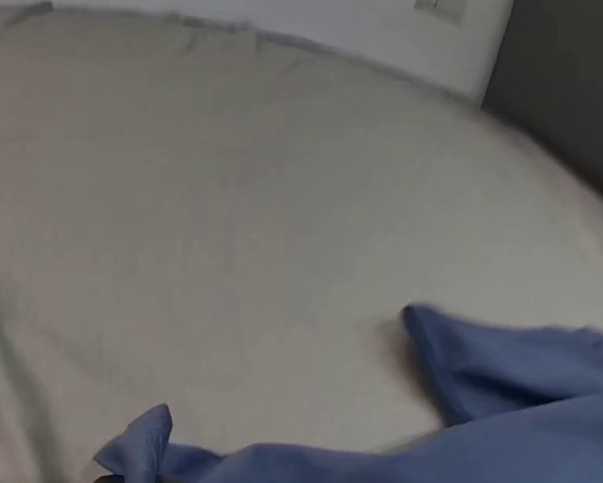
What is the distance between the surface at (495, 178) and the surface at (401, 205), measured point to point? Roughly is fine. 31 centimetres
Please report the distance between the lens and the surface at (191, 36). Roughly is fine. 84 centimetres
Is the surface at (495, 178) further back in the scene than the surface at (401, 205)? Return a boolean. True
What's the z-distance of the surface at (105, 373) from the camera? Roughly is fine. 17 centimetres
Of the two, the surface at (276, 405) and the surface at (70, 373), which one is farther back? The surface at (276, 405)
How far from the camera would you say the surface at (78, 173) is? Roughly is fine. 29 centimetres
